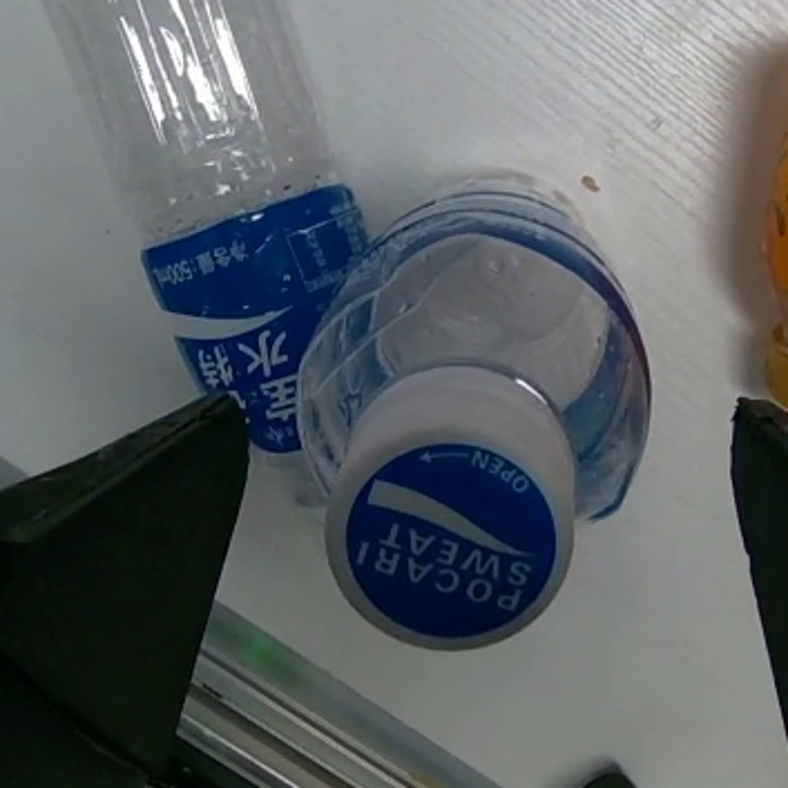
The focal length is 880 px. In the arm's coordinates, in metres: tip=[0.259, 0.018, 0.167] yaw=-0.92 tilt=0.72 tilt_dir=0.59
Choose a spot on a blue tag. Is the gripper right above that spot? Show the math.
Blue tag: at (452, 532)
Spot straight below the gripper: (485, 417)
Offset right in the image: about -0.005 m
Offset up in the image: about 0.000 m
Image right, in the arm's axes = (cos(yaw), sin(yaw)) = (cos(-0.92), sin(-0.92)) = (0.606, -0.796)
Image up, in the arm's axes = (-sin(yaw), cos(yaw)) = (0.796, 0.606)
Move = offset right * image right + offset up * image up = -0.005 * (0.606, -0.796) + 0.000 * (0.796, 0.606) = (-0.003, 0.004) m
Target = tip + move = (0.259, 0.018) + (-0.003, 0.004) = (0.256, 0.022) m
Length of the move = sqrt((-0.003)^2 + 0.004^2) = 0.005 m
Lined up (within 0.02 m)? 0.005 < 0.02, so yes
